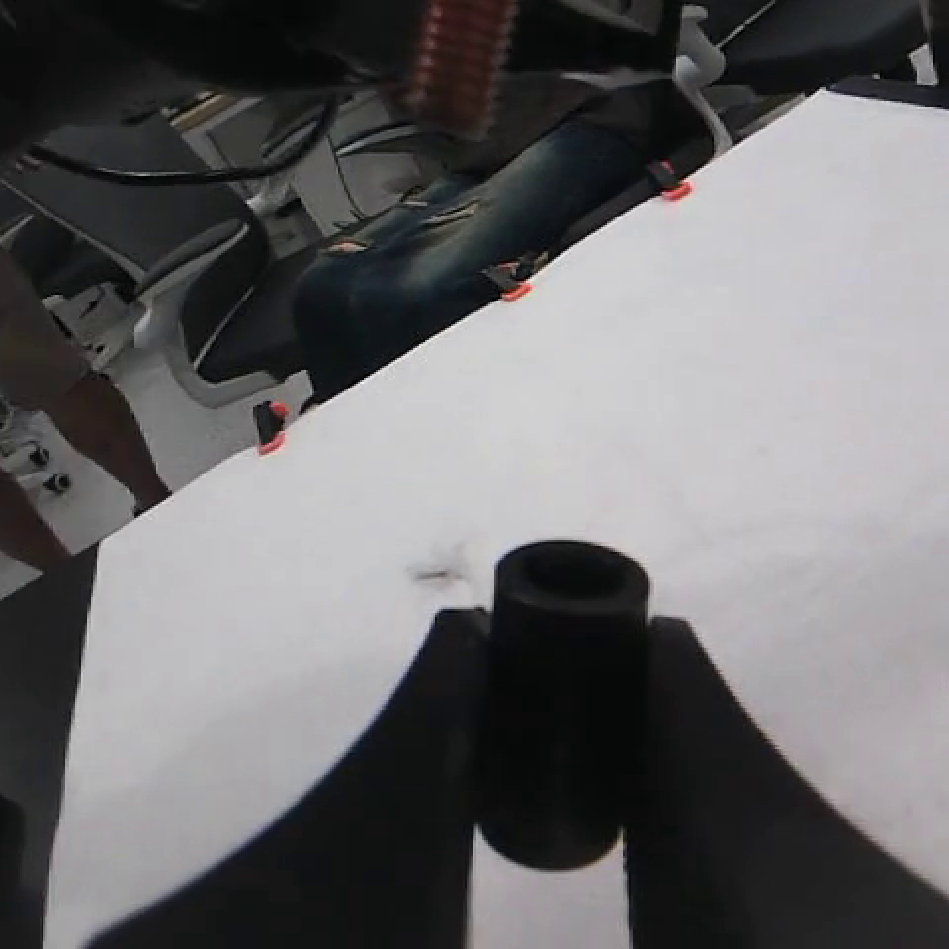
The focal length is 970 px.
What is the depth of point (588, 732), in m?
0.102
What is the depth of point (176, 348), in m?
1.430
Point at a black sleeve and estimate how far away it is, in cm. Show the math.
Pixel: (568, 655)
Endpoints: (545, 868), (582, 542)
Span in the image = sqrt((582 - 545)**2 + (868 - 542)**2) = 328 px
Physical span ~ 3.5 cm
Depth = focal length * physical span / span in the image = 970 * 3.5 / 328 = 10.4 cm
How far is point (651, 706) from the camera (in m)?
0.094
